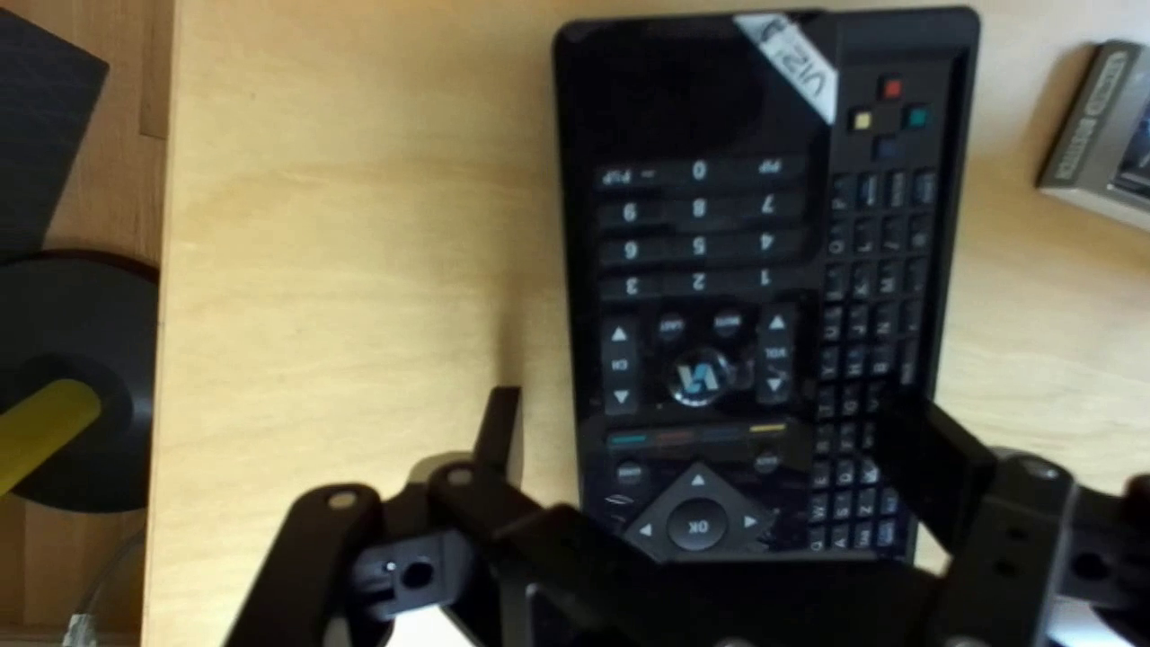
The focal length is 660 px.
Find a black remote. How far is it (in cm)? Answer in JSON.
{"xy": [765, 127], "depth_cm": 13.0}
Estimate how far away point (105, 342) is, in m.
0.805
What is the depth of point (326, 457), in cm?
16.0
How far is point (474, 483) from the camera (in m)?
0.113
